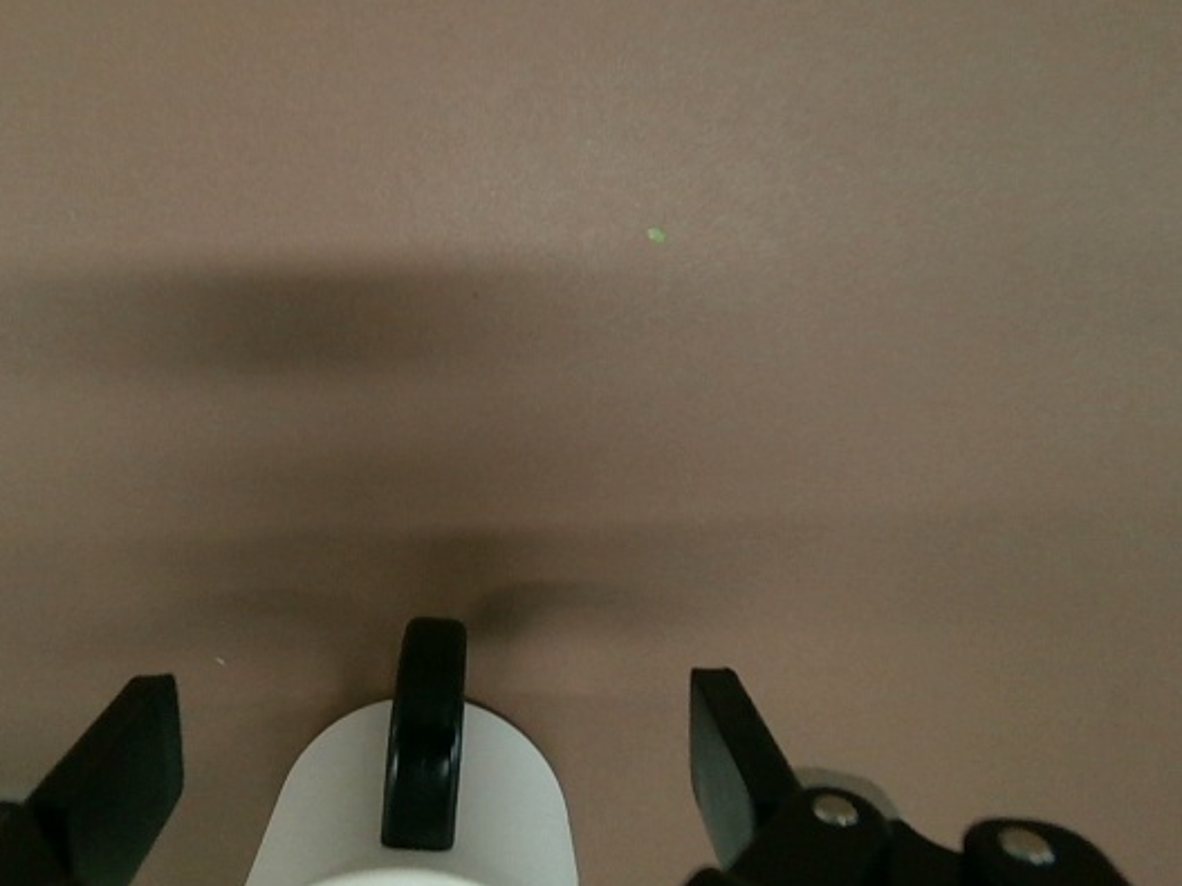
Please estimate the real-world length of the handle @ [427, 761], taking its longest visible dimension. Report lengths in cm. 5.4 cm
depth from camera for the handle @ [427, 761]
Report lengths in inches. 7.6 in
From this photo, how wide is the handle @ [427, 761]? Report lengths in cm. 1.6 cm
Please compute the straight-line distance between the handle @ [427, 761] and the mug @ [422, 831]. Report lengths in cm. 1.4 cm
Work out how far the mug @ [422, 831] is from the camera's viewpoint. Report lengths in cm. 18.8 cm
